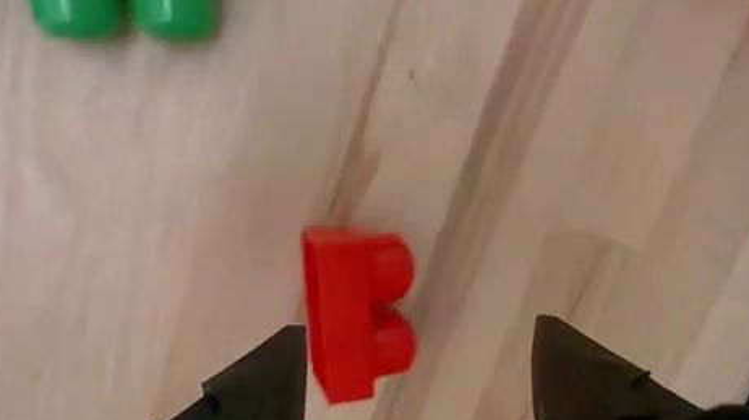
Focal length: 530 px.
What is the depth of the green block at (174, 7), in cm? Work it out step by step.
True size ≈ 2.8 cm
Edge pixels: (132, 7), (218, 7)
Size in the image = 218 - 132 = 86 px
Depth = focal length * true size / size in the image = 530 * 2.8 / 86 = 17.3 cm
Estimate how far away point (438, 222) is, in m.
0.225
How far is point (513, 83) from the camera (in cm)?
21.4
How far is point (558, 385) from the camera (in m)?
0.088
